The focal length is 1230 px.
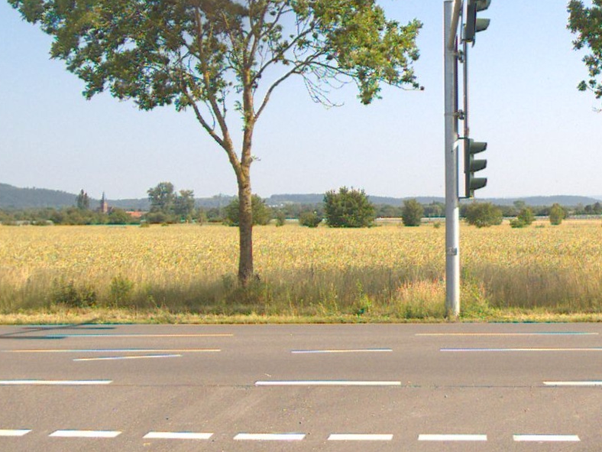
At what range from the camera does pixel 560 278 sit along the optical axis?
35.0m

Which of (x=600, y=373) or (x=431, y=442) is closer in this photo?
(x=431, y=442)

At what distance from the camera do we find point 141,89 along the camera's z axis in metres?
36.2

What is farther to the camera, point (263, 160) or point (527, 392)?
point (263, 160)

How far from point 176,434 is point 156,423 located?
0.64 metres

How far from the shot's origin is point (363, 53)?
33711 mm

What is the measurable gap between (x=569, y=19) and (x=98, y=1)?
13.1 meters

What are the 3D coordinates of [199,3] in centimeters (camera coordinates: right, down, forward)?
(-290, -609, 3607)

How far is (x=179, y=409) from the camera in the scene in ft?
35.5

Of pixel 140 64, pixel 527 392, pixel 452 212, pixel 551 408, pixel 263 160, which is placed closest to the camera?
pixel 551 408

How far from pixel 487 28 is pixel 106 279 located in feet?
66.2

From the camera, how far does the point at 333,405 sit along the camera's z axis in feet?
36.0

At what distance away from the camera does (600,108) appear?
33.7 meters

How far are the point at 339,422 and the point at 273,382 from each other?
306 centimetres

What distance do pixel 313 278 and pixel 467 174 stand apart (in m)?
11.2

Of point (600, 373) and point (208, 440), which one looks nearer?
point (208, 440)

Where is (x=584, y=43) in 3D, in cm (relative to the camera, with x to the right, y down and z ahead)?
(808, -496, 3470)

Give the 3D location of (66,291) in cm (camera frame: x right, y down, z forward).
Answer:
(-621, 164, 3374)

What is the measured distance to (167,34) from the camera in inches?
1295

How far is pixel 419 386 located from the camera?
490 inches

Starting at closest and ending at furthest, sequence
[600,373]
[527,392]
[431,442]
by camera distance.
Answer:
[431,442] < [527,392] < [600,373]

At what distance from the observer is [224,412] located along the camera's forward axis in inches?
417

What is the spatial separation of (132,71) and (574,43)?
41.5 ft
